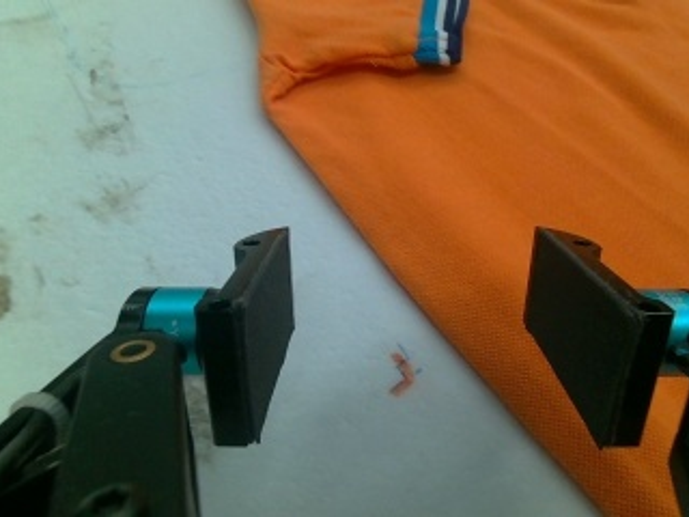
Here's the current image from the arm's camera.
deeper object, the surface at (472, 233) vs the surface at (61, 22) - the surface at (61, 22)
the surface at (274, 141) vs the surface at (625, 416) depth delta - 0.104 m
farther target (the surface at (485, 117), the surface at (231, 459)) - the surface at (485, 117)
the surface at (403, 300) camera depth - 0.133 m
